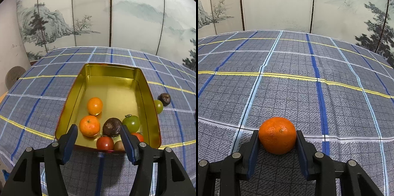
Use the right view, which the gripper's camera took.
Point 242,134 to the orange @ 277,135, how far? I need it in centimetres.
5.2 centimetres.
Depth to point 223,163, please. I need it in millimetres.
55 millimetres.
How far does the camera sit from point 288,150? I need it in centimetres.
10.2 centimetres.
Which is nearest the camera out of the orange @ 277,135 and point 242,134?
The orange @ 277,135.
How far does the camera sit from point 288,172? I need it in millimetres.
97 millimetres.
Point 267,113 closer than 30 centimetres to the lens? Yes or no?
Yes.
